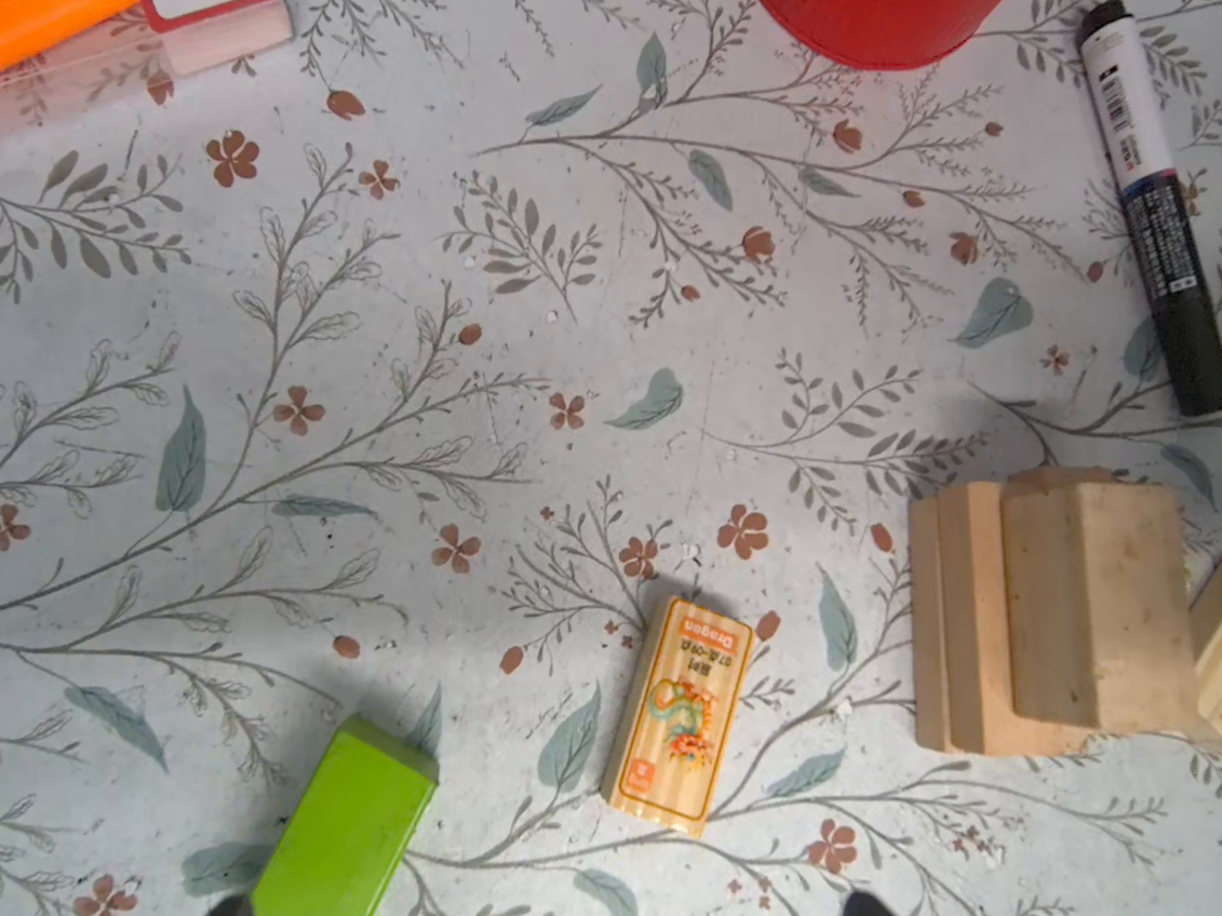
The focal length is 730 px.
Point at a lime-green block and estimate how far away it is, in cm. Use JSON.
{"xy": [318, 897], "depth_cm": 18.3}
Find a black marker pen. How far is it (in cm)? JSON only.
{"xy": [1110, 42], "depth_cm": 26.5}
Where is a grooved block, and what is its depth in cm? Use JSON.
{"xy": [1096, 541], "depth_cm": 18.8}
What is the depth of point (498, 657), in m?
0.224
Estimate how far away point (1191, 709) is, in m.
0.185
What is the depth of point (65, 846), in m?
0.202
